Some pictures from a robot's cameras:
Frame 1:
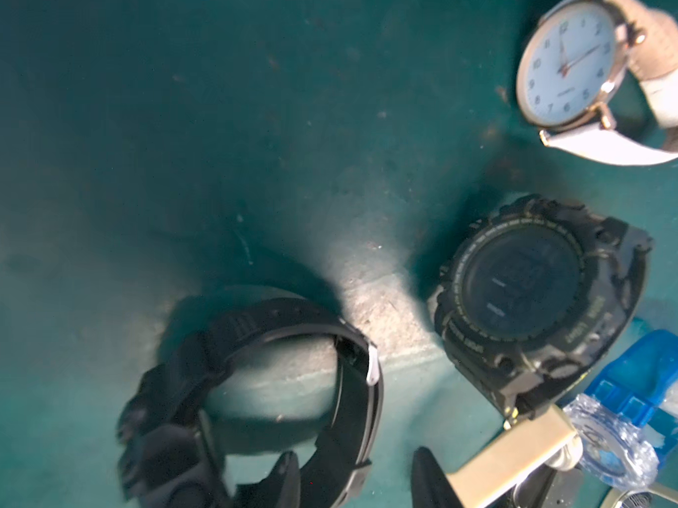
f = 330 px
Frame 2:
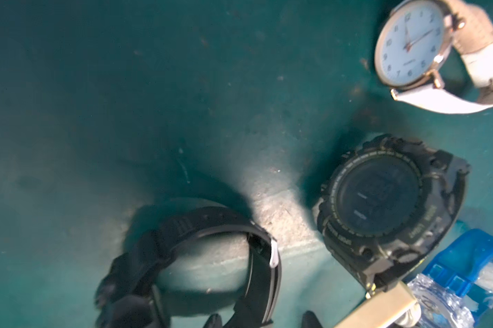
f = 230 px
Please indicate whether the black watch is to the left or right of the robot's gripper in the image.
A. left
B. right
B
